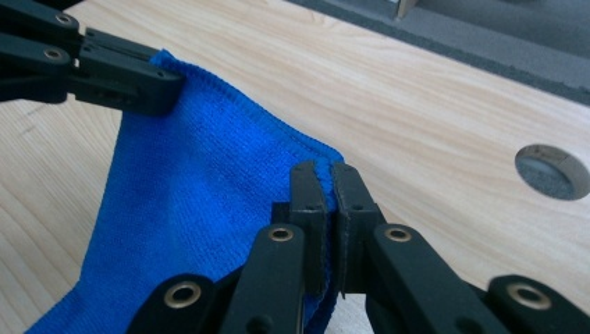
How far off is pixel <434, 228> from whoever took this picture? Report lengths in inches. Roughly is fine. 8
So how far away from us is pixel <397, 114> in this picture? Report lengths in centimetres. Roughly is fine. 26
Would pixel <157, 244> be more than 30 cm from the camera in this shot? No
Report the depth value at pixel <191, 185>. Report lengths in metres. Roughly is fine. 0.12
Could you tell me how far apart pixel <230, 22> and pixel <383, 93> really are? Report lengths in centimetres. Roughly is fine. 20
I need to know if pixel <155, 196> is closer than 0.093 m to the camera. No
